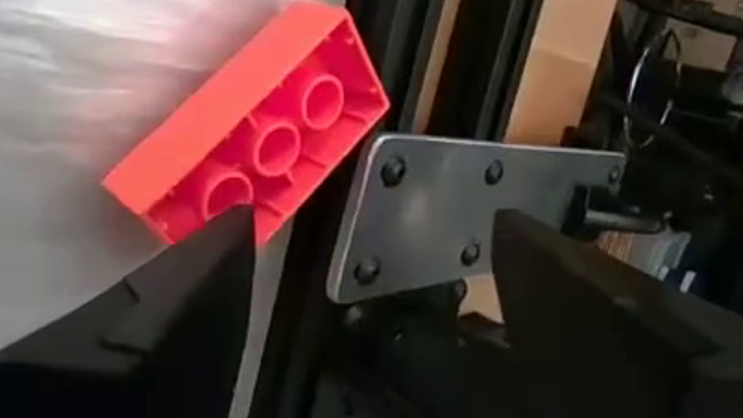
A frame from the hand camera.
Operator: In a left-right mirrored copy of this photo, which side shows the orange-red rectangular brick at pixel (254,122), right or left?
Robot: right
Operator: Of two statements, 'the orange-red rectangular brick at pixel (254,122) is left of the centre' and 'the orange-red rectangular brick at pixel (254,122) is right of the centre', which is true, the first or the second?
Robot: the first
